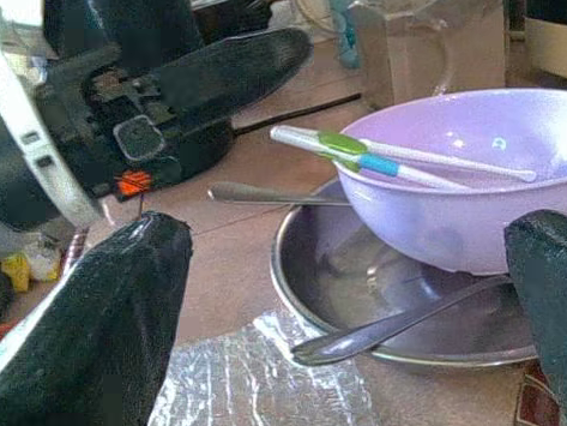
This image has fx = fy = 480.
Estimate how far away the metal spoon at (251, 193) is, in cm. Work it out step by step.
Physical span ~ 6.9 cm
Edge pixels: (207, 192), (322, 196)
Apparent span = sqrt((322 - 207)**2 + (196 - 192)**2) = 115 px
Depth = focal length * physical span / apparent span = 480 * 6.9 / 115 = 28.8 cm
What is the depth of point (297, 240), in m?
0.27
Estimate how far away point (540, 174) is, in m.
0.26
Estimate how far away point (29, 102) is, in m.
0.17
